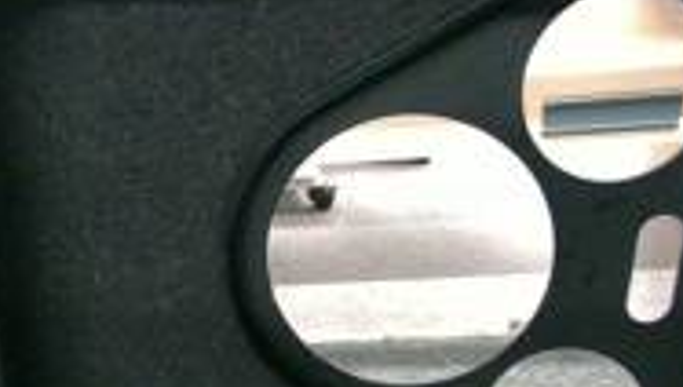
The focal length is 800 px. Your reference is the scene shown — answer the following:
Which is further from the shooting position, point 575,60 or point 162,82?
point 575,60

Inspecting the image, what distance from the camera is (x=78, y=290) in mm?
70

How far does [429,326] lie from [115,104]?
1.457 meters

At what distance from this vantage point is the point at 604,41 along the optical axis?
1.267m

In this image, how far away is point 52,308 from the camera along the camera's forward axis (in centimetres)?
7.1

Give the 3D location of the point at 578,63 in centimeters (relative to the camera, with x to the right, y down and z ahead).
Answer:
(36.2, -19.5, 128.5)

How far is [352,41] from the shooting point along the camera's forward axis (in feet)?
0.217

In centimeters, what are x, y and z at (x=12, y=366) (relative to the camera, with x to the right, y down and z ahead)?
(-3.1, 1.6, 7.2)

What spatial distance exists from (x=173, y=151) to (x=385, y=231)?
1786 millimetres

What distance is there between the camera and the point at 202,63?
66mm

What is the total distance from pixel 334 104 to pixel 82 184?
0.023 metres

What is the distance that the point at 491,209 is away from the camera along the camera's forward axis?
6.207 feet

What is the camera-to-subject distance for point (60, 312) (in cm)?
7.1

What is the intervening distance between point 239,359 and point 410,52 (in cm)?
3.2

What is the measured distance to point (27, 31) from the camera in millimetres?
65

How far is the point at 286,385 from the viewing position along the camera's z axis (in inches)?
2.94

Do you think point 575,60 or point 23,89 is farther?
point 575,60

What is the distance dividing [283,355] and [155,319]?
1.2cm

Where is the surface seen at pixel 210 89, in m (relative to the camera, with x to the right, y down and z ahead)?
(-0.011, -0.008, 0.067)
